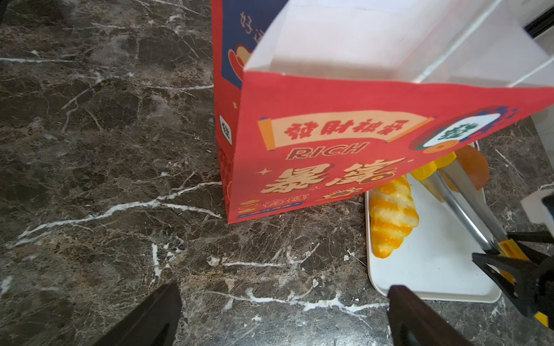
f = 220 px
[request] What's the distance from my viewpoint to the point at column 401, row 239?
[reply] approximately 32.9 cm
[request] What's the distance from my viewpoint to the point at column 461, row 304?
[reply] approximately 36.8 cm
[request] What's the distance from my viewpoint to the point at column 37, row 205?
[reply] approximately 27.6 cm
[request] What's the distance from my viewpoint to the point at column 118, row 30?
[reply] approximately 36.1 cm
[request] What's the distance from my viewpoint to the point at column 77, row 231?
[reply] approximately 27.8 cm
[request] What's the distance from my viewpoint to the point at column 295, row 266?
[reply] approximately 32.3 cm
